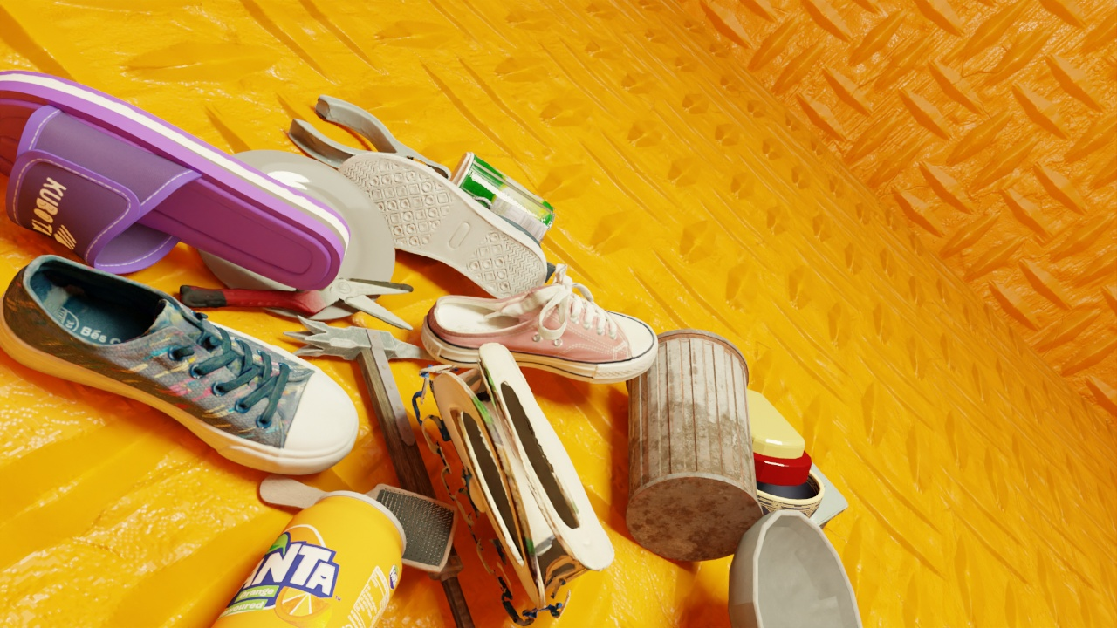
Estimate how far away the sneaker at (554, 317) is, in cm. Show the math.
Opposite edges: (424, 317), (657, 345)
True span across the view ≈ 21.8 cm
Span in pixels = √((657 − 424)² + (345 − 317)²) = 235 px
Focal length ≈ 800 px
Distance from the camera = focal length × true span / span in pixels = 800 × 21.8 / 235 = 74.2 cm
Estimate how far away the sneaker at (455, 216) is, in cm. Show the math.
Opposite edges: (346, 161), (530, 290)
True span across the view ≈ 22.7 cm
Span in pixels = √((530 − 346)² + (290 − 161)²) = 225 px
Distance from the camera = focal length × true span / span in pixels = 800 × 22.7 / 225 = 80.7 cm
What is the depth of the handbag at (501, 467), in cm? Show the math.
Opposite edges: (432, 367), (559, 616)
True span across the view ≈ 19.8 cm
Span in pixels = √((559 − 432)² + (616 − 367)²) = 280 px
Distance from the camera = focal length × true span / span in pixels = 800 × 19.8 / 280 = 56.6 cm
